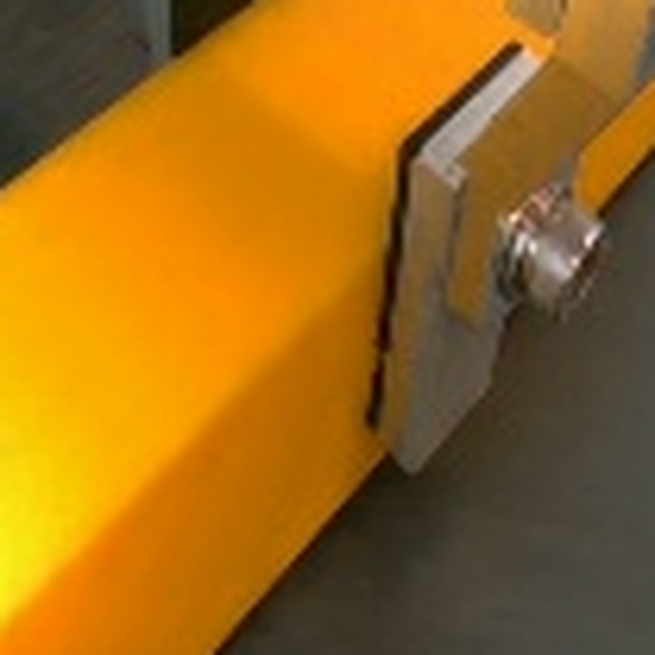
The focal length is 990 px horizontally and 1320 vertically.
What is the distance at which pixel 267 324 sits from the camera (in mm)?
110

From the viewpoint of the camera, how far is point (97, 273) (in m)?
0.111

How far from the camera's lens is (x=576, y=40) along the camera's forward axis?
106mm

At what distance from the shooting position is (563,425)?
159 millimetres

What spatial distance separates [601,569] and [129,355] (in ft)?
0.249

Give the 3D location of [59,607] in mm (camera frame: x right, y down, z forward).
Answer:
(-26, 21, 93)

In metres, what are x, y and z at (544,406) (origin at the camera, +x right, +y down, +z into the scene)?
(0.035, 0.010, 0.161)

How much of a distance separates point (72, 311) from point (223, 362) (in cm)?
1.7

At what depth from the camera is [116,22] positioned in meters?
0.188

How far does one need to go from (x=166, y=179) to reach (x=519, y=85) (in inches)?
1.63

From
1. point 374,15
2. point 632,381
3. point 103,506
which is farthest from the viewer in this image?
point 632,381

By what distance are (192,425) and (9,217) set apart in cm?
3.1

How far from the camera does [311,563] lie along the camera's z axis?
14.2 centimetres

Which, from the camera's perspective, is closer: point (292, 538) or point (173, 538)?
point (173, 538)

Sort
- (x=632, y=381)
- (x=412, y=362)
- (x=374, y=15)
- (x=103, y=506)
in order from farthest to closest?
(x=632, y=381) → (x=374, y=15) → (x=412, y=362) → (x=103, y=506)

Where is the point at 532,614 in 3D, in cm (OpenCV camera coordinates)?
(2.9, 3.0, 13.9)

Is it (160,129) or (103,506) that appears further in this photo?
(160,129)

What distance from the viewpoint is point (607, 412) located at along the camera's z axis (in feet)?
0.529

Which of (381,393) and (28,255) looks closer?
(28,255)

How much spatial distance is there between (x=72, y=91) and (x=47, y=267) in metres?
0.077

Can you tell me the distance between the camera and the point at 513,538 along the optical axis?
0.146 metres

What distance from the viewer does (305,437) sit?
121mm
